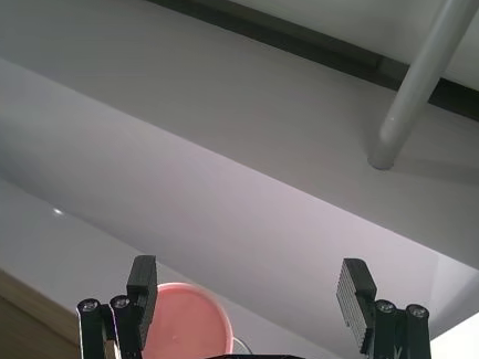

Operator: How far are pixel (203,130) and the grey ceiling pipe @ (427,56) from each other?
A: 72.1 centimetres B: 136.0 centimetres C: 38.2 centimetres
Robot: C
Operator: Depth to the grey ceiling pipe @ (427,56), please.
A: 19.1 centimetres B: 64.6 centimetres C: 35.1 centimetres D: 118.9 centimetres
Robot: B
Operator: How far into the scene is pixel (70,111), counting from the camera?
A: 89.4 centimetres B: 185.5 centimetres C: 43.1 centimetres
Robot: A
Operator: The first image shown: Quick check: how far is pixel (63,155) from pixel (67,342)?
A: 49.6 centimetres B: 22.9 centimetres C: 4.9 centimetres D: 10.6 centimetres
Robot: A
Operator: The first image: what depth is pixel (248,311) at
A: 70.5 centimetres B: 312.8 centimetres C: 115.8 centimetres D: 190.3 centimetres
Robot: C
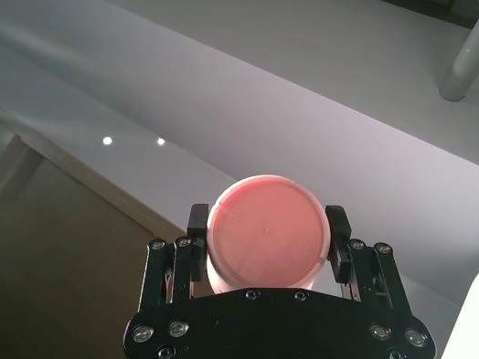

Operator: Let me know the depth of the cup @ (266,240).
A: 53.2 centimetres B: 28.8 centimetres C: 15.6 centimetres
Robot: C
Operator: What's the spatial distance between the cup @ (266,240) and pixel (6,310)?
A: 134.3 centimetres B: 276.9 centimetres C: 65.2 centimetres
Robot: A
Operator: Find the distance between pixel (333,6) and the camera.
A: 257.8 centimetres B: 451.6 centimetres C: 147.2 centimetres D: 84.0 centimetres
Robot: D
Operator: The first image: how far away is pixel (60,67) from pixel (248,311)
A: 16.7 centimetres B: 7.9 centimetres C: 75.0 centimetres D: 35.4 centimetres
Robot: C
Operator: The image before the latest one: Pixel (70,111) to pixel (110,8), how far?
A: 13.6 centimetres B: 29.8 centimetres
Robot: B
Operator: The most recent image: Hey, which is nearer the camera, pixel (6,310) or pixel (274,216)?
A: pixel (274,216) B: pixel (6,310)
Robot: A
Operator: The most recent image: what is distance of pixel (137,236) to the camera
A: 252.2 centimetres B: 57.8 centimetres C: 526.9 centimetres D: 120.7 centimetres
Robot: D
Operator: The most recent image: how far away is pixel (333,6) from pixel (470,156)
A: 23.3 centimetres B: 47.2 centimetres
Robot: B
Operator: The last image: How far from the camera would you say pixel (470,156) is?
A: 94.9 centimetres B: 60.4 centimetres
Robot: B
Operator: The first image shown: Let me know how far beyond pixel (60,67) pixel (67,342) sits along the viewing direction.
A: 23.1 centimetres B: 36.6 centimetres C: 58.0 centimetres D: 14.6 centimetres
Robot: A
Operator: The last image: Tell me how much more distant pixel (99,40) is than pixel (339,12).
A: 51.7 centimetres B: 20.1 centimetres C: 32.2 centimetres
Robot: B
